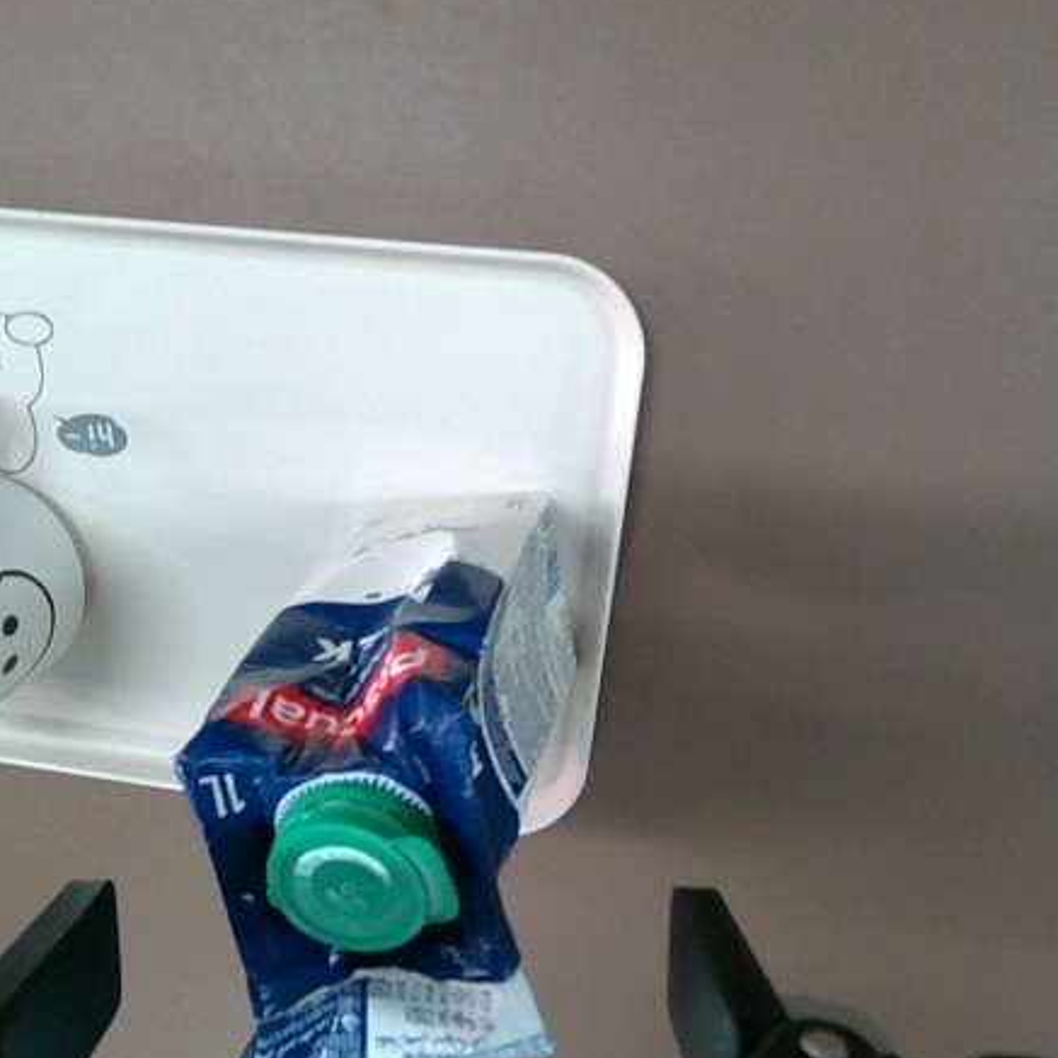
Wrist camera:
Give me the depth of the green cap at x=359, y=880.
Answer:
Depth: 16.6 cm.
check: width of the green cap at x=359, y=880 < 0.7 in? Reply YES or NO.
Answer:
NO
